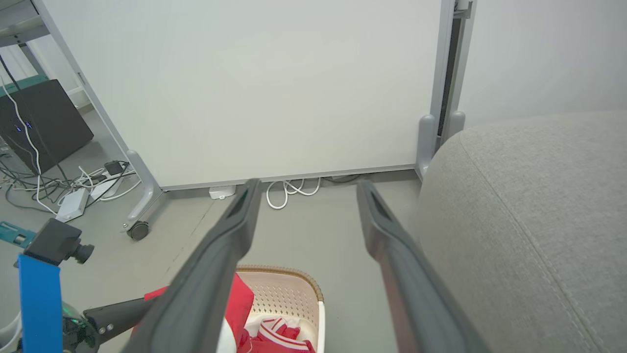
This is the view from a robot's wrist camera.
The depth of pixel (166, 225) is 33 in.
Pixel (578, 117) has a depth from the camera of 13 in.
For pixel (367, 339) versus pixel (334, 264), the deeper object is pixel (334, 264).
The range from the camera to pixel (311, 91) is 25 in.
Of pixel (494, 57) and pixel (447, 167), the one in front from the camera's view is pixel (447, 167).
